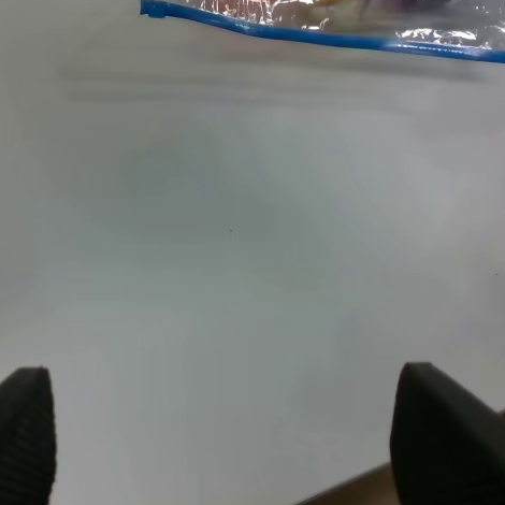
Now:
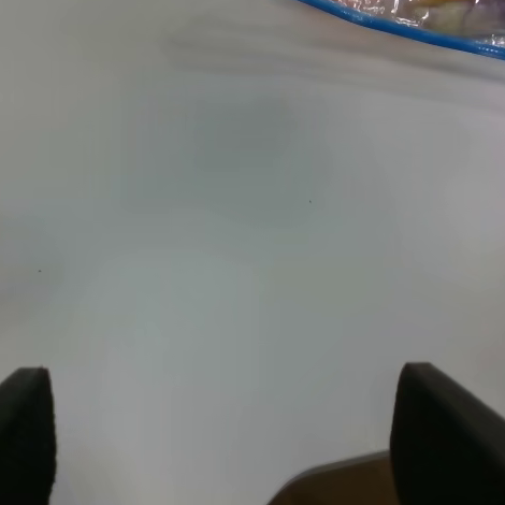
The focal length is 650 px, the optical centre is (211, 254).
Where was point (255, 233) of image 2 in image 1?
[178, 274]
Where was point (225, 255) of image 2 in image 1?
[149, 302]
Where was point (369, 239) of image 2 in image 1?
[295, 263]
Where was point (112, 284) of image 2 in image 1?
[30, 354]
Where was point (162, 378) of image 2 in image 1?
[98, 454]
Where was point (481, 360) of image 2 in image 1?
hidden
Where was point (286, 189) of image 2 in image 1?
[204, 220]
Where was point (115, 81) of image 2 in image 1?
[5, 119]
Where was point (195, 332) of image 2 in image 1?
[127, 395]
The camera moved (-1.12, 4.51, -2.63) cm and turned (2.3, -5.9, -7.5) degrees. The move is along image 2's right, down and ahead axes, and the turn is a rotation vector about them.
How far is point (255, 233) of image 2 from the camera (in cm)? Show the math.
Match in image 1: (178, 274)
Lens distortion: small
Corrected for the turn = (178, 274) rotated by (-2.3, 5.9, 7.5) degrees = (241, 300)
Shift in y = 300 - 233 = 67 px
Pixels from centre = 300 - 254 = 46 px
Depth = (focal length × move down - pixels from centre × move ahead) / shift = (650 × 4.51 - 46 × (-2.63)) / 67 = (2931.5 - (-120.98)) / 67 = 3052.48 / 67 = 45.6 cm
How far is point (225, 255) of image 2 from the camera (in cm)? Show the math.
Match in image 1: (149, 302)
Lens distortion: small
Corrected for the turn = (149, 302) rotated by (-2.3, 5.9, 7.5) degrees = (208, 324)
Shift in y = 324 - 255 = 69 px
Pixels from centre = 324 - 254 = 70 px
Depth = (focal length × move down - pixels from centre × move ahead) / shift = (650 × 4.51 - 70 × (-2.63)) / 69 = (2931.5 - (-184.1)) / 69 = 3115.6 / 69 = 45.2 cm
